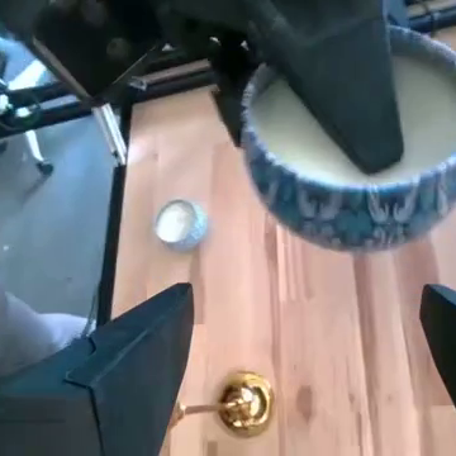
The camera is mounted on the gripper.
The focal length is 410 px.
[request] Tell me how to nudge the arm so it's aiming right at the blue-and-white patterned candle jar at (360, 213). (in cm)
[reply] right: 0.9 and up: 2.5
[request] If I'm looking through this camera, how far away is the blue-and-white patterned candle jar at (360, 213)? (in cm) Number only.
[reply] 9.7
